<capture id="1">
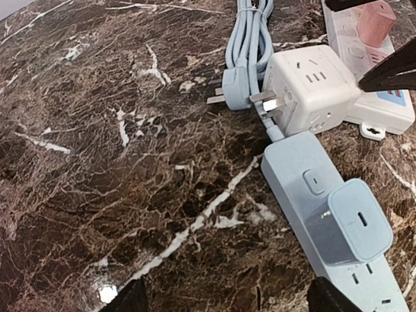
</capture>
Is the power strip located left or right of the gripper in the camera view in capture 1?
right
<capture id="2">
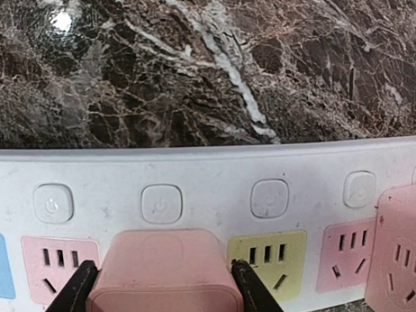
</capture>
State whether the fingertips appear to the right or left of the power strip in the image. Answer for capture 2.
right
